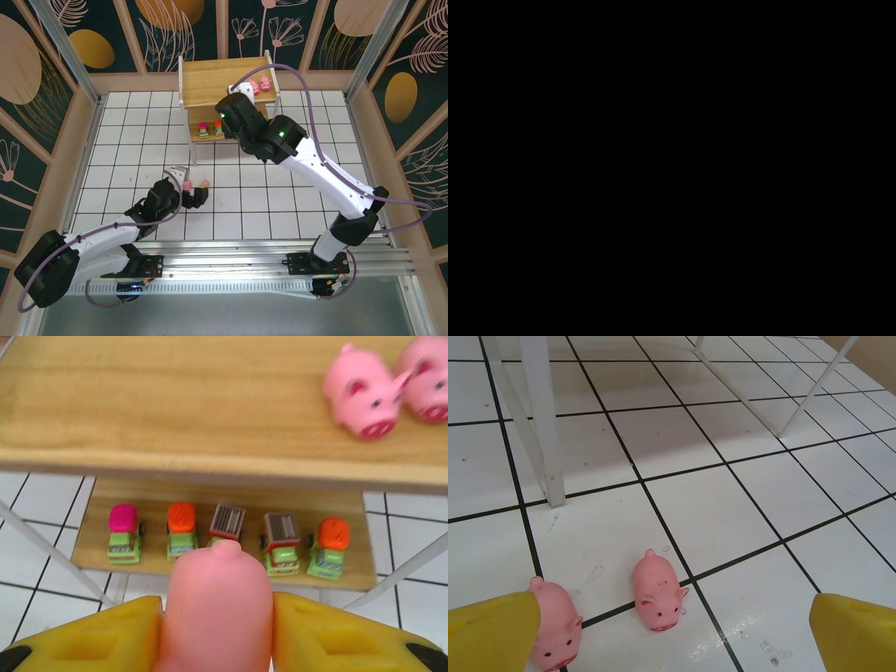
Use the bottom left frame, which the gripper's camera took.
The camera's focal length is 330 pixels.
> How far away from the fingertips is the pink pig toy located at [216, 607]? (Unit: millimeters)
15
